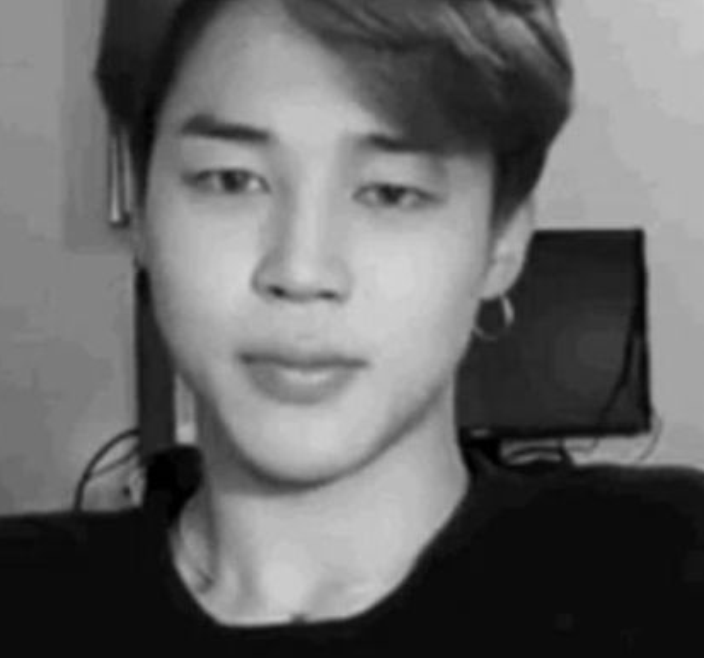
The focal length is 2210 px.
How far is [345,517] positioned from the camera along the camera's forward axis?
102 cm

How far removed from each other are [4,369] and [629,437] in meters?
0.99

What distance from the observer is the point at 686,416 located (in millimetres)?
3740

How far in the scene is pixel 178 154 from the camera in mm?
978

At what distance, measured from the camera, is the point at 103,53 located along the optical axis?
1004 mm

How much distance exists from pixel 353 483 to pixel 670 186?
9.02 feet

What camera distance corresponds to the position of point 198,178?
97 cm

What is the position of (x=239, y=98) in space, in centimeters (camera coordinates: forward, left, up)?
(97, 5, 10)

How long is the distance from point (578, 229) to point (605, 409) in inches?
13.9

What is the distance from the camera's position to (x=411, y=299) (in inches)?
38.2

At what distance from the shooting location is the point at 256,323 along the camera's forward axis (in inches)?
37.6

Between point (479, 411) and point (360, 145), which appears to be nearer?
point (360, 145)

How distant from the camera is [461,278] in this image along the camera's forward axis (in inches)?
38.8

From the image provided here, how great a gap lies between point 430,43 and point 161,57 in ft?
0.40

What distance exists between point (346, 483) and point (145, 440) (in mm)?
1413

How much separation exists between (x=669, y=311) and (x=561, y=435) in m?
0.57

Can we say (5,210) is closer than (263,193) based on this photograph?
No

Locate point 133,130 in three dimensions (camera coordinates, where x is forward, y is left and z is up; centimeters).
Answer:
(101, 10, 9)

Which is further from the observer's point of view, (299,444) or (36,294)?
(36,294)

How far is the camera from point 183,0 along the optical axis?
0.98 meters

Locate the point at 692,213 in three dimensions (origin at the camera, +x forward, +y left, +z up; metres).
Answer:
(3.71, -0.57, 0.19)
